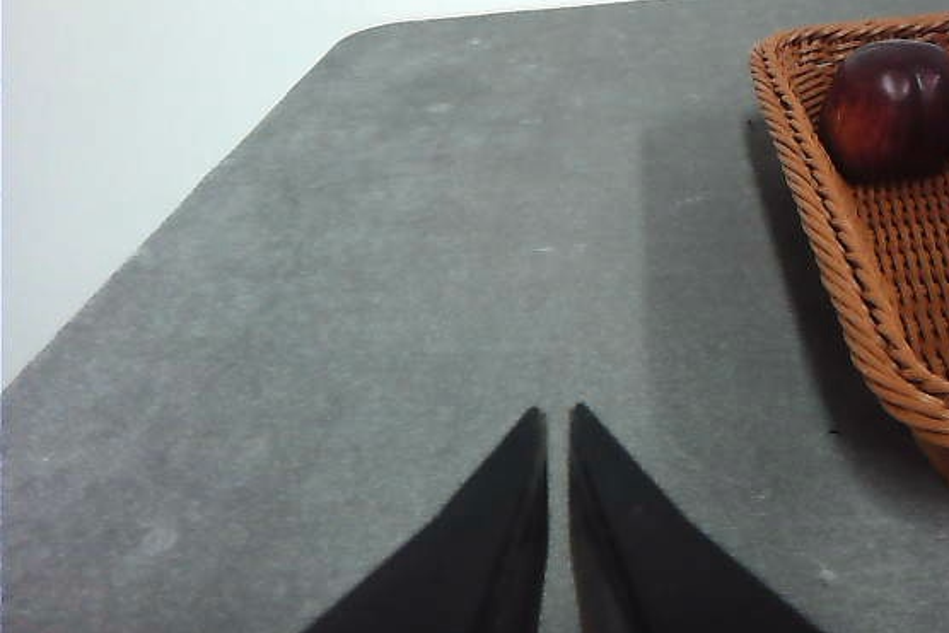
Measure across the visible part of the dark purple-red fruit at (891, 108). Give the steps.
Actual span ~ 6.3 cm
Edge pixels: (891, 40), (891, 178)
Apparent span = 178 - 40 = 138 px
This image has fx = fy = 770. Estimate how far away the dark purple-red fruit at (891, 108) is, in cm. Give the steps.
Depth = focal length * actual span / apparent span = 770 * 6.3 / 138 = 35.2 cm
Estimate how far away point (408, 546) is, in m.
0.08
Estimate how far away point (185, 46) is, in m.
0.77
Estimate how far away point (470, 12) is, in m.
0.73
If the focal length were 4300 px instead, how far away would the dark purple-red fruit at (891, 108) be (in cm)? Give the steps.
Depth = focal length * actual span / apparent span = 4300 * 6.3 / 138 = 196.3 cm
